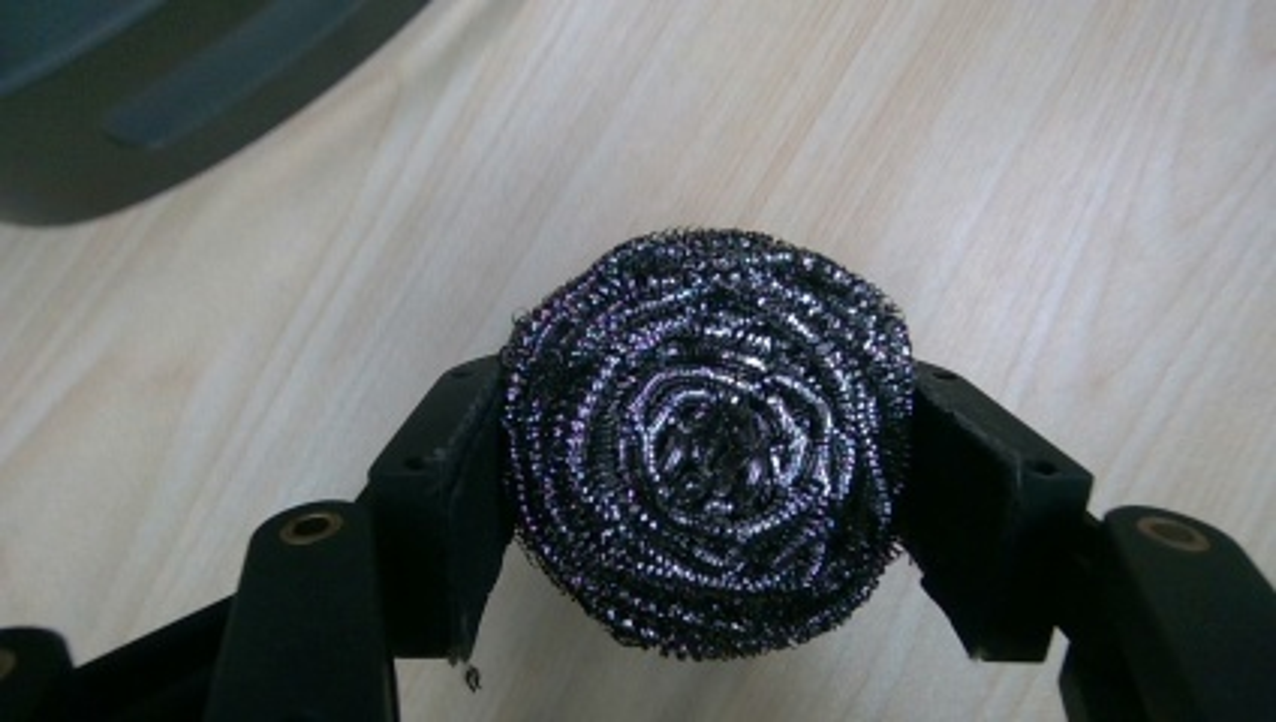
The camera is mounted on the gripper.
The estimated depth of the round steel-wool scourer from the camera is 8.3 cm.
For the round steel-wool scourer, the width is 5.3 cm.
